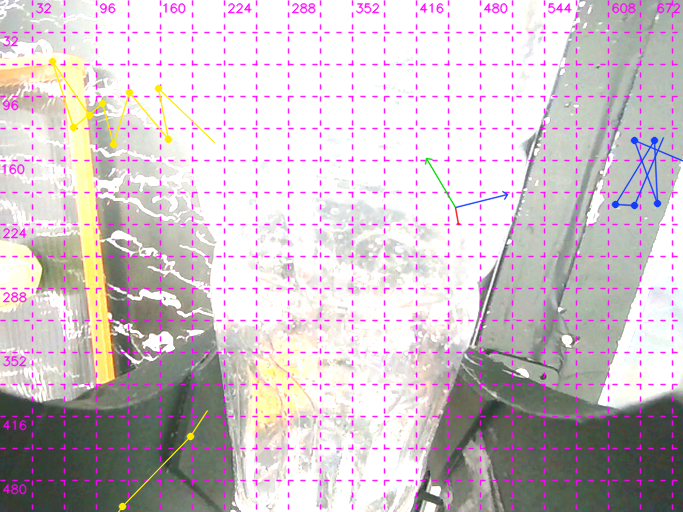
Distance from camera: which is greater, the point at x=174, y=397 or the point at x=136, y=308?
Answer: The point at x=136, y=308 is farther.
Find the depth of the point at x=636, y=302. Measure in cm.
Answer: 37.4 cm, roughly.
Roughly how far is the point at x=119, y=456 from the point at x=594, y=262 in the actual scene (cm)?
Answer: I'd say 41.3 cm.
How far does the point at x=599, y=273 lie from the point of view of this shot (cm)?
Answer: It's roughly 37.7 cm from the lens.
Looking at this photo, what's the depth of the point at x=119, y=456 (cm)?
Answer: Its depth is about 5.7 cm.
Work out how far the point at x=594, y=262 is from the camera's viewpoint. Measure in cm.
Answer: Estimated at 37.7 cm.
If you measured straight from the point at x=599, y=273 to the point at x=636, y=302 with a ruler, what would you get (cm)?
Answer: 4.2 cm
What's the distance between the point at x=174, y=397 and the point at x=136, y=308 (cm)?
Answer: approx 46.0 cm
